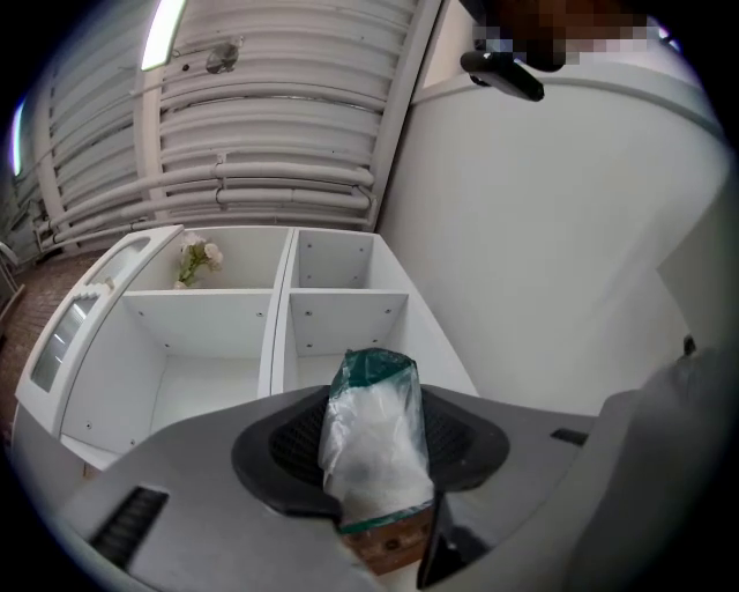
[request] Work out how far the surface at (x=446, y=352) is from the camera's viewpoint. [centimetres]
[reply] ~29.5 cm
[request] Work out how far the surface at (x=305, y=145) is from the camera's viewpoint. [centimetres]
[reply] ~103.5 cm
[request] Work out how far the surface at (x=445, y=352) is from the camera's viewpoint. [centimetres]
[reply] ~29.4 cm
